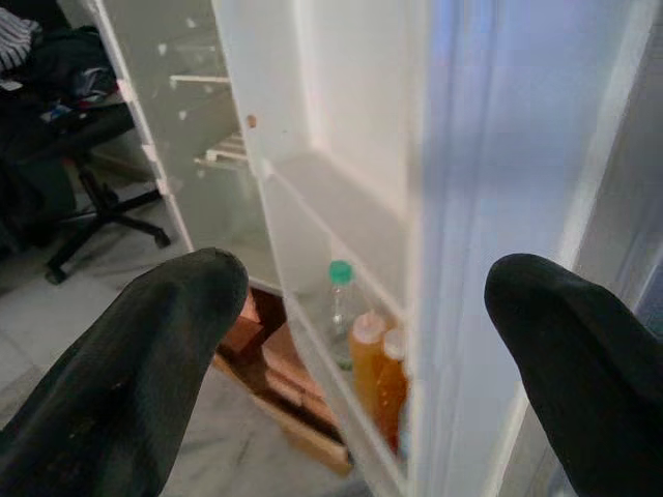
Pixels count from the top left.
Measured from the camera, the spot at (610, 15) is 14 cm away.
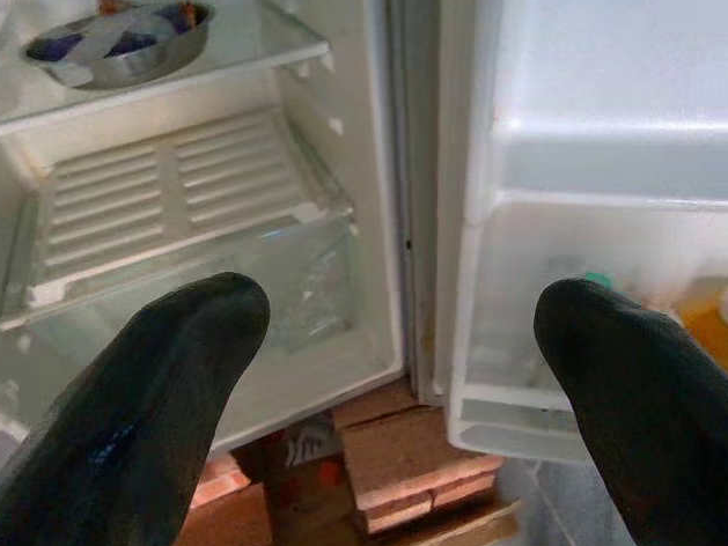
Measured from the camera, the spot at (104, 290) is 46 cm away.
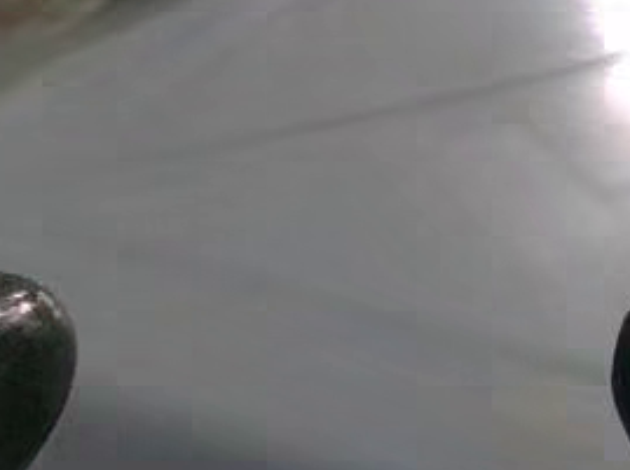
Measured from the camera, the spot at (125, 78) is 28 cm away.
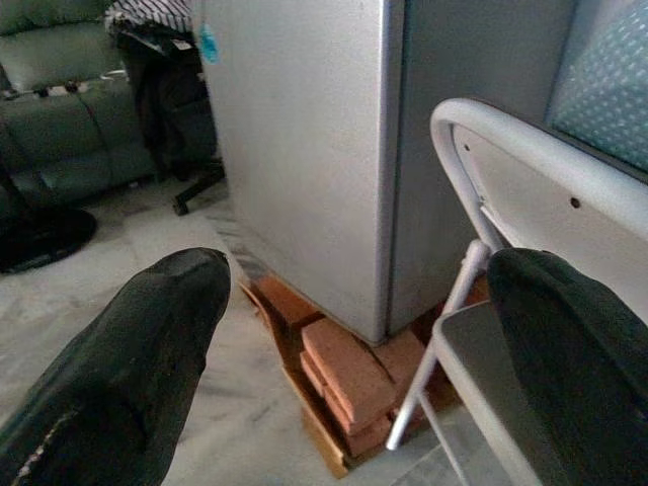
Measured from the camera, the spot at (201, 350) is 8 cm away.
